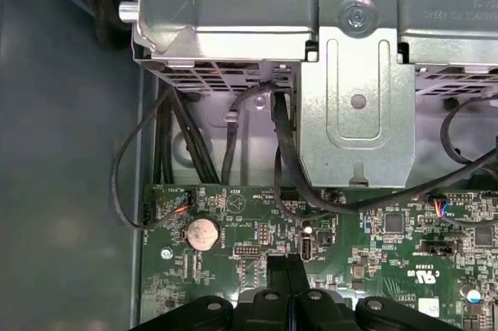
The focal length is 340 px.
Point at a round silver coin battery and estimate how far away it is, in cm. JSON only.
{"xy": [202, 235], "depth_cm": 21.5}
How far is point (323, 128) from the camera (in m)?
0.143
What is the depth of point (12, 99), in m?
0.113
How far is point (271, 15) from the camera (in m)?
0.146
